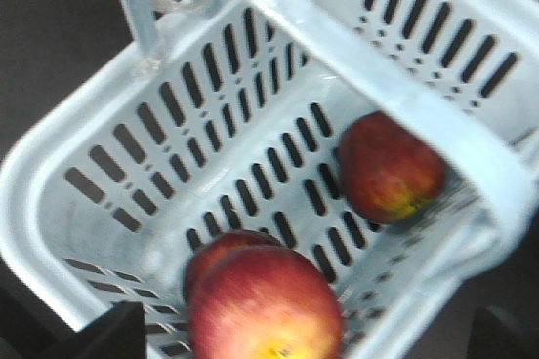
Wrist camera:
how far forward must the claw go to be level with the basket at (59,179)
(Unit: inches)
4.8

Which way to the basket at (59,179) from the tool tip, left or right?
left

